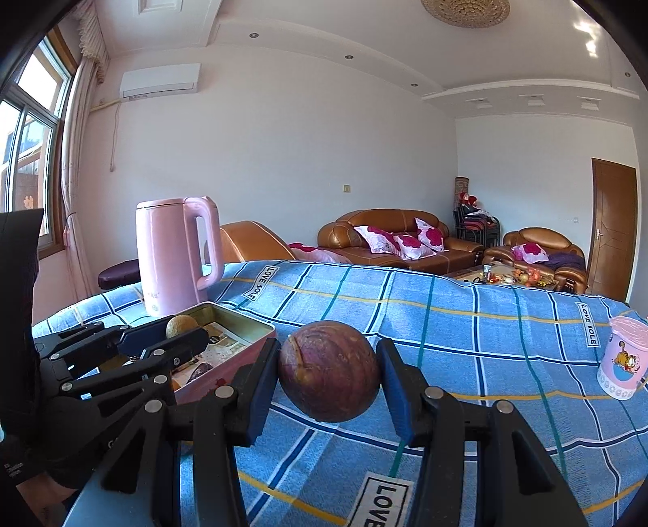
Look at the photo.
How far into the scene is pixel (199, 97), counting from the camera? Round it. 6 feet.
farther from camera: pixel (275, 209) or pixel (208, 148)? Pixel (275, 209).
what depth is pixel (320, 86) at
Round it. 7 feet.
Find the distance between pixel (366, 222) and the camera. Round it. 9 feet.
